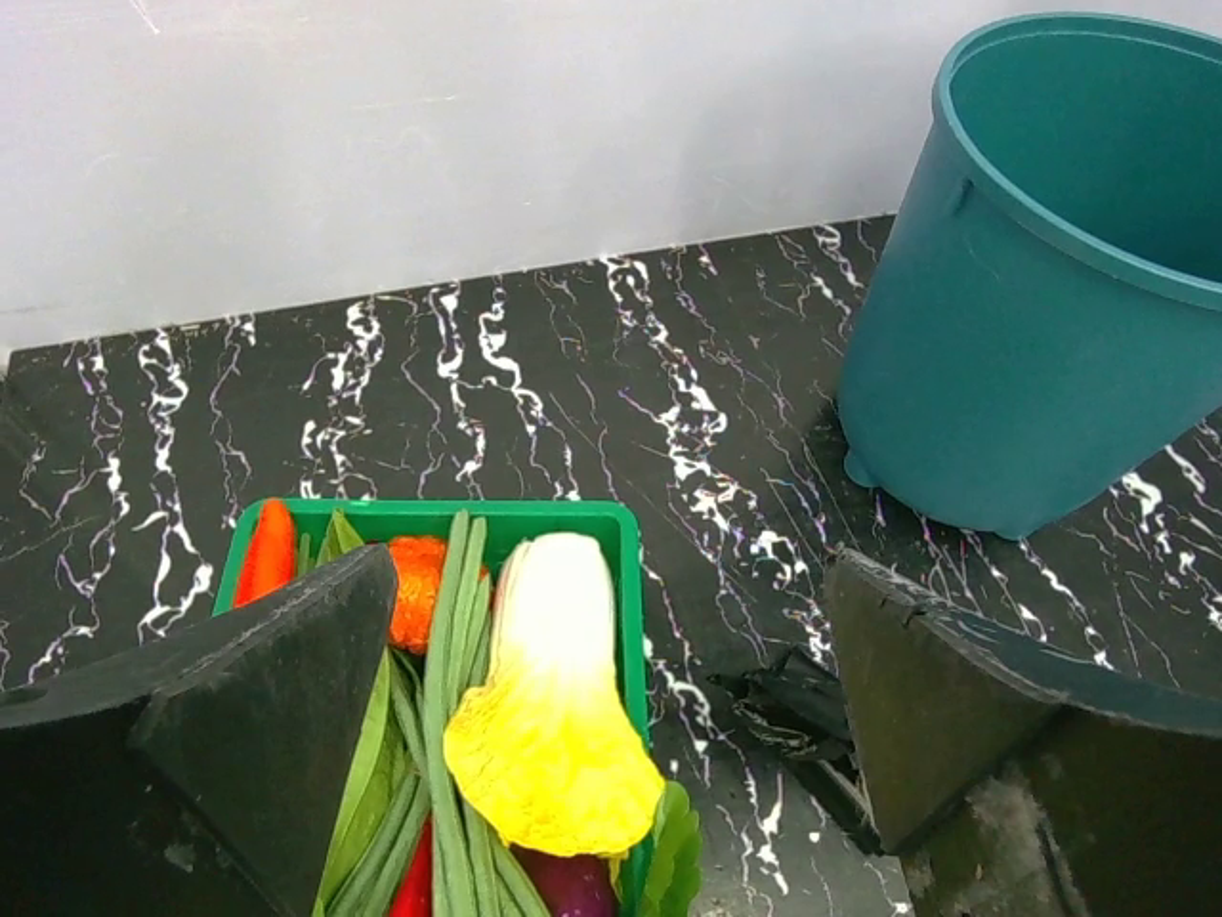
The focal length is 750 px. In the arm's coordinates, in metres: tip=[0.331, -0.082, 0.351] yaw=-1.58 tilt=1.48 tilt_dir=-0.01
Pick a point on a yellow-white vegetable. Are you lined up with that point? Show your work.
Yellow-white vegetable: pixel (545, 753)
Going straight down, the gripper lands at: (575, 797)
Gap right in the picture ≈ -0.014 m
Gap up in the picture ≈ 0.020 m
Picture right, in the arm's axes = (cos(yaw), sin(yaw)) = (cos(-1.58), sin(-1.58)) = (-0.009, -1.000)
Picture up, in the arm's axes = (-sin(yaw), cos(yaw)) = (1.000, -0.009)
Move = gap right × picture right + gap up × picture up = -0.014 × (-0.009, -1.000) + 0.020 × (1.000, -0.009) = (0.020, 0.014) m
New position = tip + move = (0.331, -0.082) + (0.020, 0.014) = (0.351, -0.068) m
Length of the move = √(0.020² + 0.014²) = 0.024 m
Lined up (within 0.02 m)? 0.024 ≥ 0.02, so no
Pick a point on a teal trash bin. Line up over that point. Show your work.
Teal trash bin: pixel (1037, 342)
Going straight down, the gripper lands at: (575, 797)
Gap right in the picture ≈ 0.228 m
Gap up in the picture ≈ 0.202 m
Picture right, in the arm's axes = (cos(yaw), sin(yaw)) = (cos(-1.58), sin(-1.58)) = (-0.009, -1.000)
Picture up, in the arm's axes = (-sin(yaw), cos(yaw)) = (1.000, -0.009)
Move = gap right × picture right + gap up × picture up = 0.228 × (-0.009, -1.000) + 0.202 × (1.000, -0.009) = (0.200, -0.230) m
New position = tip + move = (0.331, -0.082) + (0.200, -0.230) = (0.531, -0.312) m
Length of the move = √(0.200² + (-0.230)²) = 0.305 m
Lined up before moving (within 0.02 m)? 0.305 ≥ 0.02, so no
